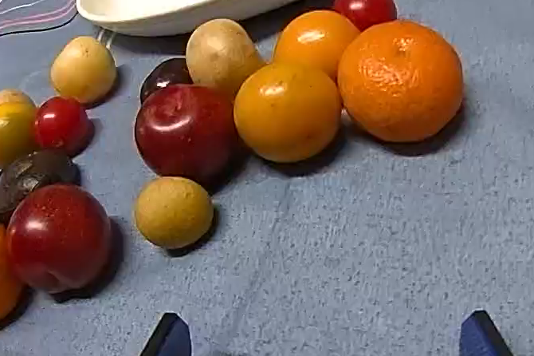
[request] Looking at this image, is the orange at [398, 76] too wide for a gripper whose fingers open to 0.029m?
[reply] yes
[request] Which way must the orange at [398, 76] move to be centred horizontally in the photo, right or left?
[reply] left
